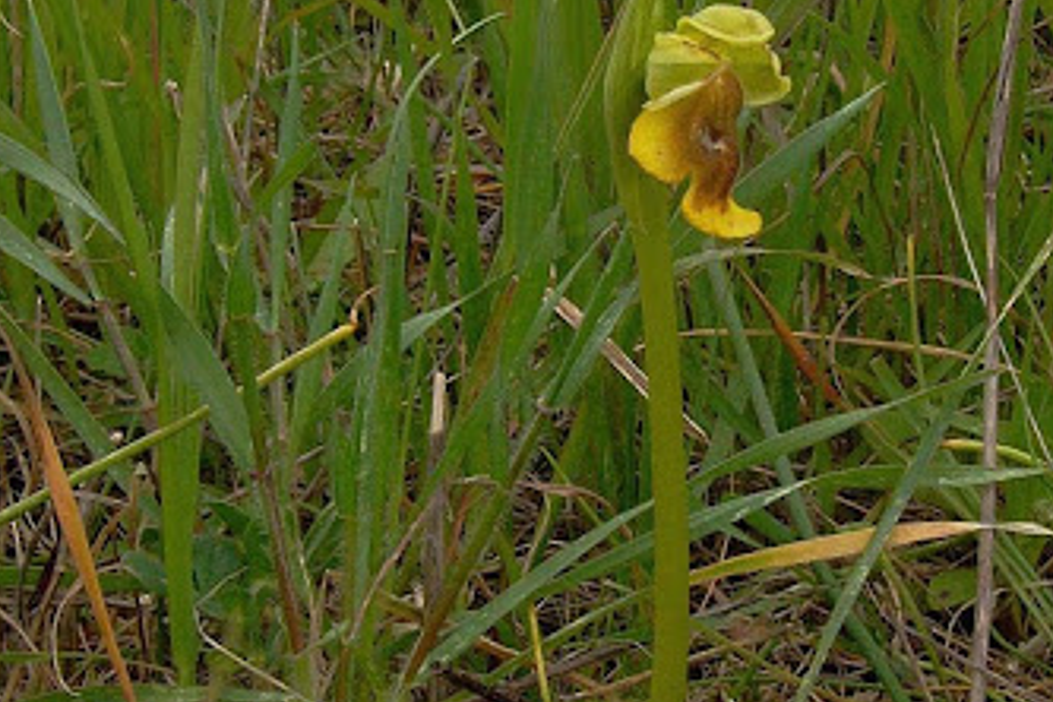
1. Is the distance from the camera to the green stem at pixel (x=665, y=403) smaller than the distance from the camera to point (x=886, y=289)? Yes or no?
Yes.
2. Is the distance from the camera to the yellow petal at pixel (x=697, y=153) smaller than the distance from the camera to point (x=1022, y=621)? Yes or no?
Yes.
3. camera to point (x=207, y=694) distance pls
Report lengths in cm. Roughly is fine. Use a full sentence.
From where the picture was taken, point (x=207, y=694) is about 43 centimeters away.
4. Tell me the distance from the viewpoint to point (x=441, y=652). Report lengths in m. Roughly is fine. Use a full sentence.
Looking through the camera, point (x=441, y=652) is about 0.42 meters away.
